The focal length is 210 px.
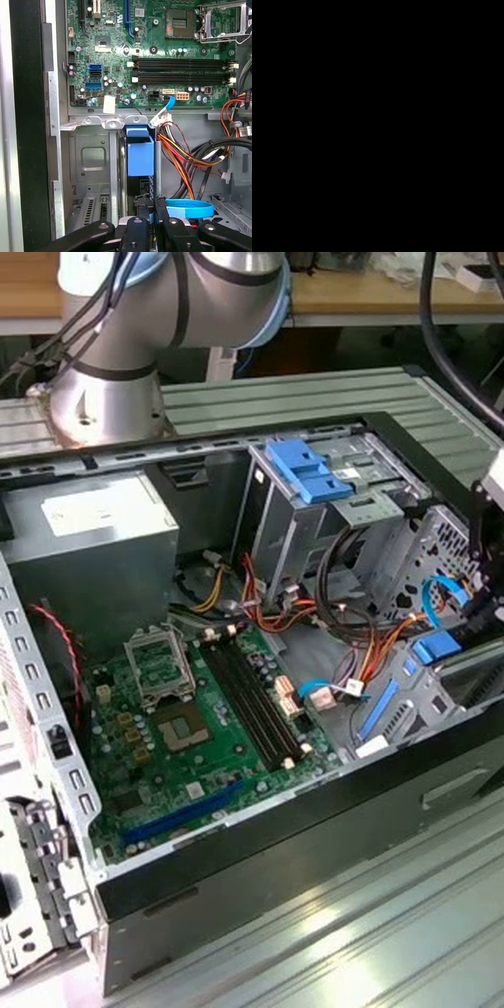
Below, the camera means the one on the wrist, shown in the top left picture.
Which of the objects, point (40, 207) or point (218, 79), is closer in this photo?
point (40, 207)

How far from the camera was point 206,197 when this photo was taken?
1.110 ft

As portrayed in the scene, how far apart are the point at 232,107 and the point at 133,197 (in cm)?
22.5

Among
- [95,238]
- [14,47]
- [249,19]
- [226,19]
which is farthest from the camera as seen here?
[226,19]

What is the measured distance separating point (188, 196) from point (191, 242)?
222mm

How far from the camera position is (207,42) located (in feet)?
0.997

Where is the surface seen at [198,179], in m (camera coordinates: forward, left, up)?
(0.334, -0.119, -0.087)

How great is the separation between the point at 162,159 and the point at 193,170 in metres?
0.064

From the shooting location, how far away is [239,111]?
0.995ft

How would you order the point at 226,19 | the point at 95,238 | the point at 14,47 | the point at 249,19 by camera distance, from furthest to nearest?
1. the point at 226,19
2. the point at 249,19
3. the point at 14,47
4. the point at 95,238

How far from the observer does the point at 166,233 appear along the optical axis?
0.101 m

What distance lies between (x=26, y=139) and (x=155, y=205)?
3.90 inches

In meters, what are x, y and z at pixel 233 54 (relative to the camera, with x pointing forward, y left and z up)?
(0.310, -0.164, 0.109)

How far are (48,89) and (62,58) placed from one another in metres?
0.145

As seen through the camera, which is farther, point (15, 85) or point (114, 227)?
point (15, 85)

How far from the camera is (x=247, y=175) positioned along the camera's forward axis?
0.917 ft

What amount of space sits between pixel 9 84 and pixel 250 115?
0.343 m

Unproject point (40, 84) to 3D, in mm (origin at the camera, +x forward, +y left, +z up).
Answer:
(141, 57, 28)

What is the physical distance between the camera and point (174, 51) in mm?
305

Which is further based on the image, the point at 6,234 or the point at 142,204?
the point at 6,234

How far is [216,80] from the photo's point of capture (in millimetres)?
306

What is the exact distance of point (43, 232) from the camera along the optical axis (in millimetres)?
146

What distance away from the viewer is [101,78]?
29.9cm
